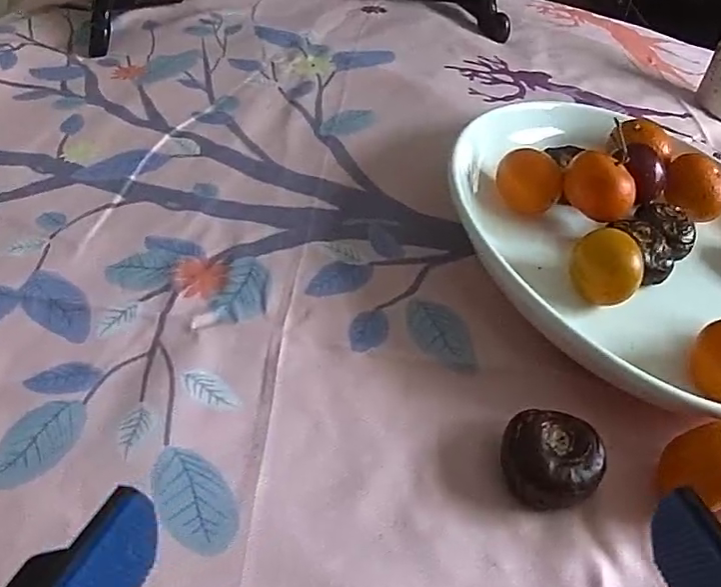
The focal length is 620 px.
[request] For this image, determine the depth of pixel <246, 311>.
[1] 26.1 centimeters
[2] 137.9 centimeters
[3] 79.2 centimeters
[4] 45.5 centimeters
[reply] 1
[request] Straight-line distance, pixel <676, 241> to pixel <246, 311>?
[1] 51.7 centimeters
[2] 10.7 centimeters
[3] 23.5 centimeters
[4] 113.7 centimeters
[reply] 3
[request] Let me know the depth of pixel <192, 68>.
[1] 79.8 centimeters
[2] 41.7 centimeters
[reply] 2
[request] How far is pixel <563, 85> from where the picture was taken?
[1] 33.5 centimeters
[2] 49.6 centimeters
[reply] 2
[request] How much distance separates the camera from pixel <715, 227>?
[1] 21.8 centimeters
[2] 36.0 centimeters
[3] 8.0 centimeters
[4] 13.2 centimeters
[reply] 2
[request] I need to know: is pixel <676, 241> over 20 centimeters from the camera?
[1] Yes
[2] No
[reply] 1
